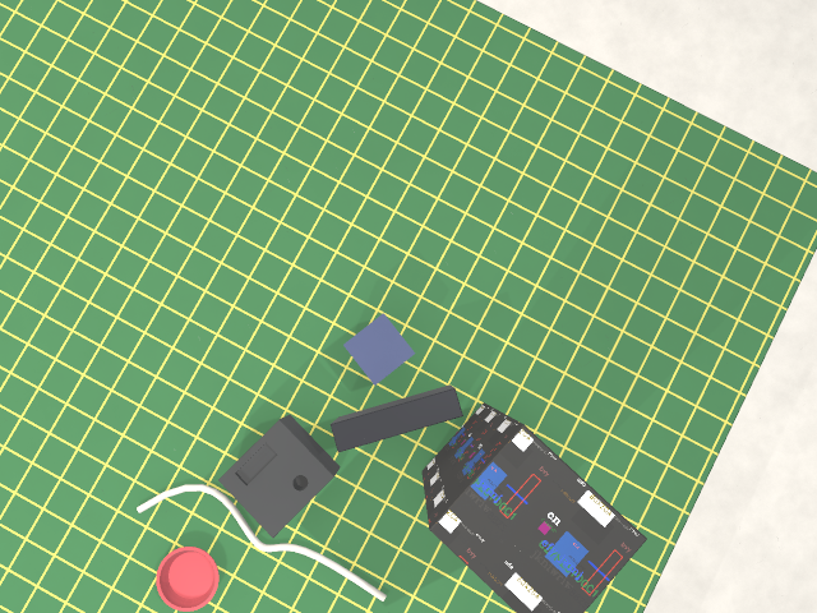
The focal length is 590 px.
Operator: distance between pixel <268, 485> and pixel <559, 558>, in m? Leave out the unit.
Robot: 0.241
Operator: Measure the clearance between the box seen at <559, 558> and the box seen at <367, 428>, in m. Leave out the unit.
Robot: 0.013
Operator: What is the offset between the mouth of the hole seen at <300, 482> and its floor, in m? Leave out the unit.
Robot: 0.014
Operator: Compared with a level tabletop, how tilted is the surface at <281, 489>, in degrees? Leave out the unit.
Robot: 0
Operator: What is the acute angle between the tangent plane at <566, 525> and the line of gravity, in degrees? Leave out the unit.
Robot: 90
